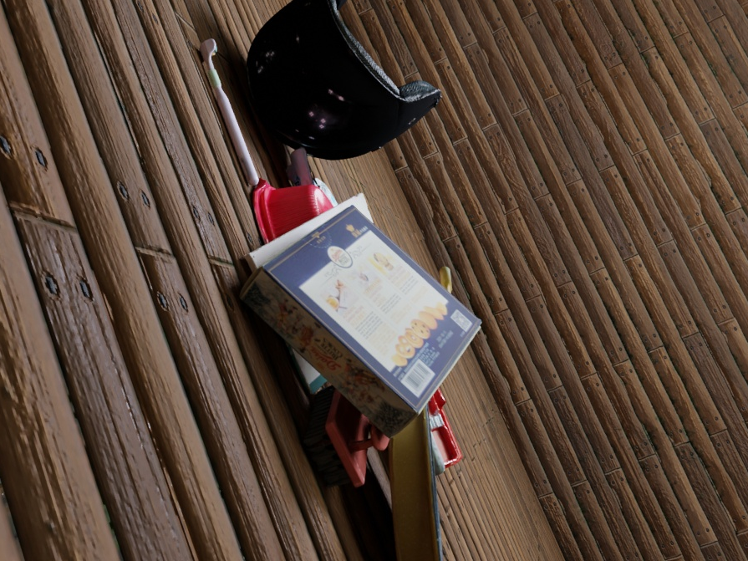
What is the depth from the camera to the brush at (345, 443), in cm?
71.5
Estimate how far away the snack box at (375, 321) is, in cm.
71.5
